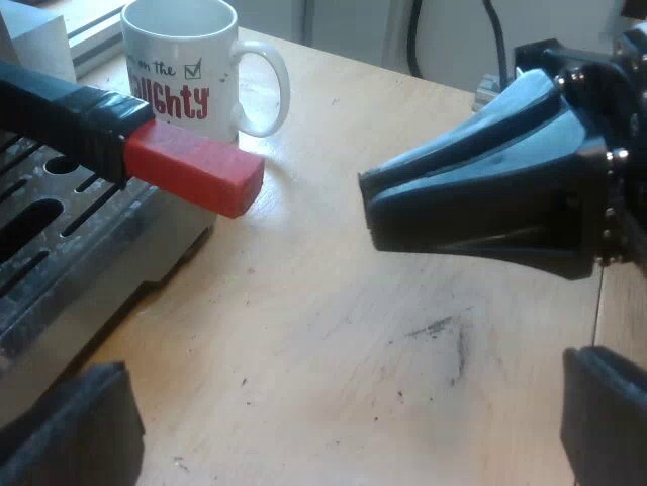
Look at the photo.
**Question:** Distance of pixel (338, 231) from the lens? Measure in cm. Digits only.
**Answer:** 42.8

**Question:** Can you estimate how far pixel (338, 231) is from pixel (493, 439)? Measure in cm. Digits only.
**Answer:** 17.5

**Question:** For this image, determine the depth of pixel (493, 439). Measure in cm. Digits only.
**Answer:** 32.0

**Question:** How far does pixel (146, 333) lie from the point of view of this shot? Measure in cm. Digits only.
**Answer:** 34.6

